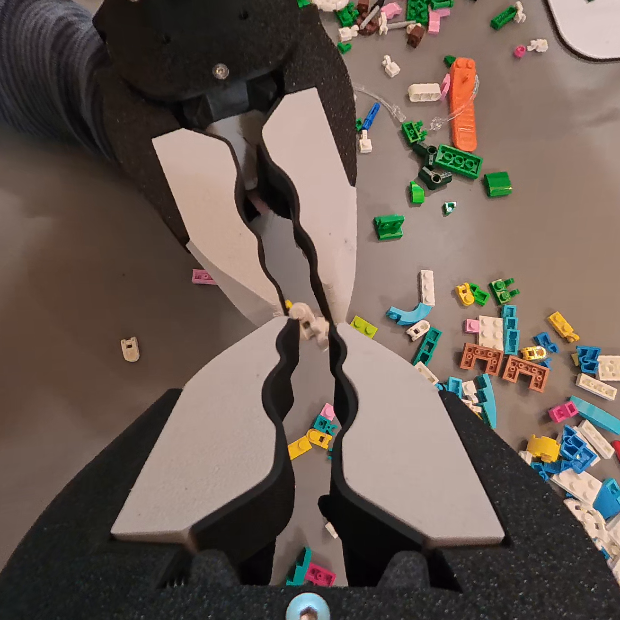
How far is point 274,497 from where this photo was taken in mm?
66

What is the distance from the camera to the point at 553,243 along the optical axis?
0.887 ft

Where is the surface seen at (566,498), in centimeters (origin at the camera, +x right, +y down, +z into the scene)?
(15.4, 11.4, 21.3)

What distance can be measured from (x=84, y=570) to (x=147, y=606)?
1.5cm

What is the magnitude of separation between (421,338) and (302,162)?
5.38 inches

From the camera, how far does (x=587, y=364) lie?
235mm

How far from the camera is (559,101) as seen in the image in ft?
1.02

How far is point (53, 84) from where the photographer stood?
227 millimetres

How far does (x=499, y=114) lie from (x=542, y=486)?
1.017 ft

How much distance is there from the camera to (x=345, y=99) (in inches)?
6.23

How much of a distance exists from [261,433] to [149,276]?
7.43 inches

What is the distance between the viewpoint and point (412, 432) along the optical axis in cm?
8.0

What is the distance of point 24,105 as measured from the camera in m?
0.24

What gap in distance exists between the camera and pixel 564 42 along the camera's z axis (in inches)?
13.05

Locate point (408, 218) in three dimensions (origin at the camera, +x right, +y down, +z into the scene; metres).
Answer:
(0.068, -0.059, 0.268)

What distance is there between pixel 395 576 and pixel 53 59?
0.28 metres

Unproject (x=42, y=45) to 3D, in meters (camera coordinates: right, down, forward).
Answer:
(-0.141, -0.137, 0.224)
